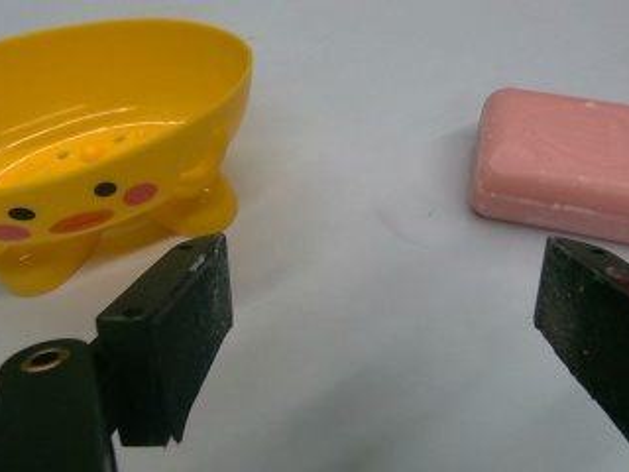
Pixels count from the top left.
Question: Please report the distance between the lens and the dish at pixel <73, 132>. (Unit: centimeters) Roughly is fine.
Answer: 17cm

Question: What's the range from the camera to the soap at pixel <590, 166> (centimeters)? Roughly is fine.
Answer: 14cm

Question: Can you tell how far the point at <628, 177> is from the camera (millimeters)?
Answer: 137mm

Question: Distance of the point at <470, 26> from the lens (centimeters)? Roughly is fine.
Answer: 24cm

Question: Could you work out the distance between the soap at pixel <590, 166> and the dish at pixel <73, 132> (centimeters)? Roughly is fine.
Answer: 19cm

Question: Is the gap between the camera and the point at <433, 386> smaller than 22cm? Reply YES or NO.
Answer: YES

